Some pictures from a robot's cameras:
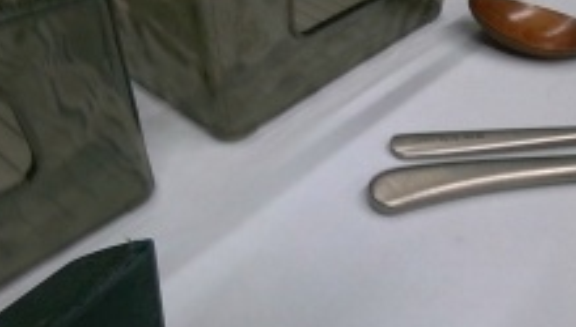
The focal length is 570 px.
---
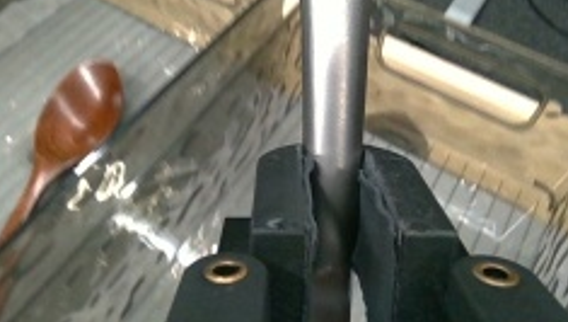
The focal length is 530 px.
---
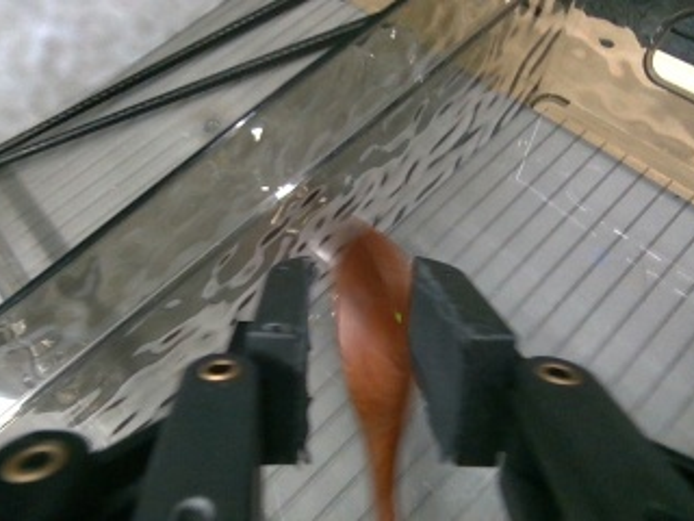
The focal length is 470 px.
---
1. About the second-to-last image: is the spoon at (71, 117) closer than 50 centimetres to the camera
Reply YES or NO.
YES
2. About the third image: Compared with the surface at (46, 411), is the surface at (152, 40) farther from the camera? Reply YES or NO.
YES
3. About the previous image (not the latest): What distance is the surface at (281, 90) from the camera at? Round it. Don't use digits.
twenty-eight centimetres
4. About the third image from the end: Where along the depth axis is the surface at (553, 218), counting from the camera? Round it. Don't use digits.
twenty centimetres
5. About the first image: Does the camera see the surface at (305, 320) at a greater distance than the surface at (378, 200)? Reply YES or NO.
NO
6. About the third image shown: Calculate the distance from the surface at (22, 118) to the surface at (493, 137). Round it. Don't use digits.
twenty-four centimetres
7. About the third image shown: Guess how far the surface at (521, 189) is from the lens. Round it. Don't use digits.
twenty-one centimetres
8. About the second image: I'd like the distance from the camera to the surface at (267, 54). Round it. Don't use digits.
twenty-five centimetres
